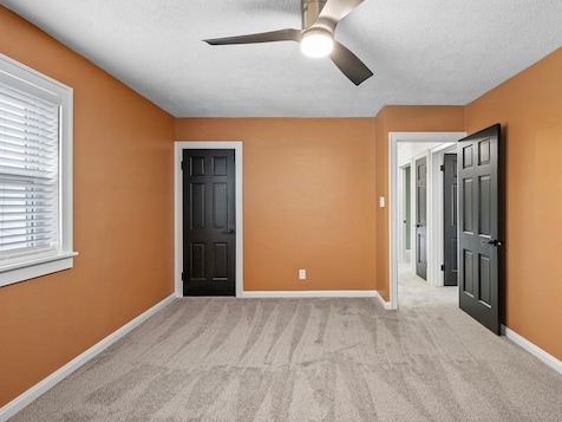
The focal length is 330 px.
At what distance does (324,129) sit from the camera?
4.47m

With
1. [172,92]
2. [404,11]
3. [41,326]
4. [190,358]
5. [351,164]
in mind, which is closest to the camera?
[404,11]

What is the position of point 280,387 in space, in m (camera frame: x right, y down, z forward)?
(0.01, 1.24, 2.38)

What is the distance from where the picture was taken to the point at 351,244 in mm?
4505

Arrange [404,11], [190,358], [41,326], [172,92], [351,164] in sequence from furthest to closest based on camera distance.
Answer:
[351,164], [172,92], [190,358], [41,326], [404,11]

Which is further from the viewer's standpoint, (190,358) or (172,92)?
(172,92)

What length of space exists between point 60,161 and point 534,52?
3.70 m

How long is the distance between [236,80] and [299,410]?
2783 mm

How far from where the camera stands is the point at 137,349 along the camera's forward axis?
122 inches

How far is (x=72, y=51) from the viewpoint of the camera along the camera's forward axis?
266 centimetres

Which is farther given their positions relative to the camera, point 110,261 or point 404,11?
point 110,261

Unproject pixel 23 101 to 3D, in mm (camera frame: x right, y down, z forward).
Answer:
(-1652, -718, 2267)

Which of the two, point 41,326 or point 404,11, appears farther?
point 41,326

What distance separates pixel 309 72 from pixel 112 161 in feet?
6.59

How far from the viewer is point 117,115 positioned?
3.27 metres

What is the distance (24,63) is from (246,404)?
2.64 metres

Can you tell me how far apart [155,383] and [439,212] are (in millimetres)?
4386

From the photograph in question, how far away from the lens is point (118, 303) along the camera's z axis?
11.0 ft

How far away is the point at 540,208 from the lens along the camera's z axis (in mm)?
2547

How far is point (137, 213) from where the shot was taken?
12.1 feet

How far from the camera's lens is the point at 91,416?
2177 millimetres

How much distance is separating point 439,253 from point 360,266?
4.97 ft

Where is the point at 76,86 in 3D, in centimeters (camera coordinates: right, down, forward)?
(-159, -98, 271)
